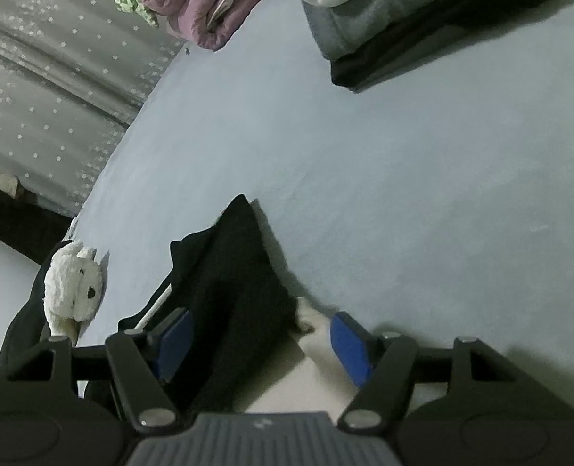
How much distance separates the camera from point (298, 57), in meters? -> Point (298, 57) sits about 0.356 meters away.
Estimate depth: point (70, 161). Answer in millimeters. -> Looks like 1762 millimeters.
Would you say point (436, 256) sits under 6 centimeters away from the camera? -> No
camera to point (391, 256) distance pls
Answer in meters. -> The depth is 0.165 meters.
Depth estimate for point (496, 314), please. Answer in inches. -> It's roughly 4.5 inches from the lens.
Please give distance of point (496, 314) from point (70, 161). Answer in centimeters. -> Around 216.5 centimeters.
